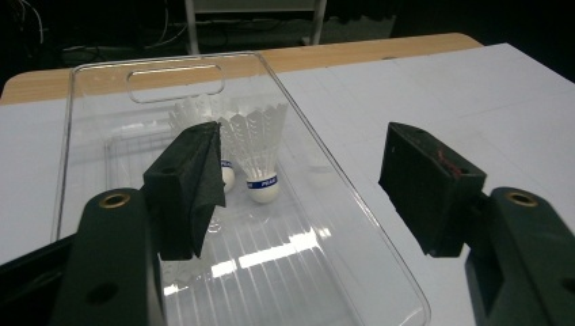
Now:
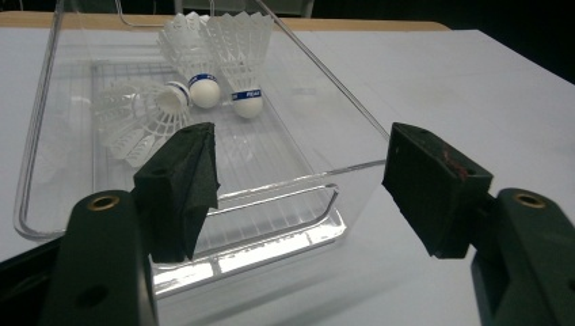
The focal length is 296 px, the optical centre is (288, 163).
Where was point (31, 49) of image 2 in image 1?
[47, 128]
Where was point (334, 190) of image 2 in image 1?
out of view
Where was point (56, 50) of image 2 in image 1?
[65, 189]
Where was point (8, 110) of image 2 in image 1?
[27, 212]
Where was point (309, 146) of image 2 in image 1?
[329, 230]
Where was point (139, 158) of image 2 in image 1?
hidden
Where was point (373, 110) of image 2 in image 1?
hidden
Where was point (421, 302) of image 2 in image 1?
out of view
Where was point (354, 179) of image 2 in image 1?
out of view
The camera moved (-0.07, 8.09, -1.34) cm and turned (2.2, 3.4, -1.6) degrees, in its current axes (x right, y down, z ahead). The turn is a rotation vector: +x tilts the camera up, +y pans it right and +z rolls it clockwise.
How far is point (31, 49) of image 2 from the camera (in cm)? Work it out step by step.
In image 1: (47, 128)
Lens distortion: small
With the camera's turn undone = (47, 128) rotated by (-2.2, -3.4, 1.6) degrees = (18, 131)
Shift in y = 131 − 49 = 82 px
Pixels from centre = 131 − 163 = -32 px
Depth = (focal length × move down − pixels from centre × move ahead) ÷ shift = (296 × 8.09 − (-32) × (-1.34)) ÷ 82 = (2394.64 − 42.88) ÷ 82 = 2351.76 ÷ 82 = 28.7 cm
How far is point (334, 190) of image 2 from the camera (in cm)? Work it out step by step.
In image 1: out of view, so can't triangulate
Depth by eye ≈ 14.1 cm
